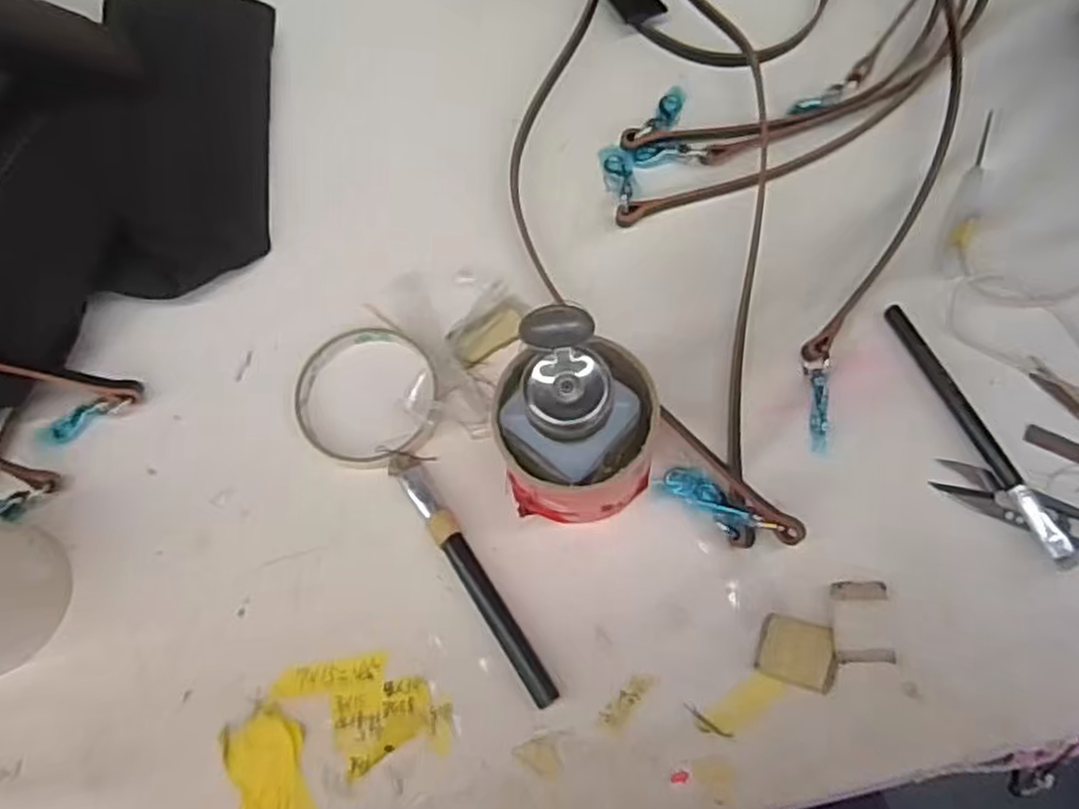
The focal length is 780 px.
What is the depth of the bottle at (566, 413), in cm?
38.5
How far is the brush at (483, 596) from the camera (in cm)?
40.1
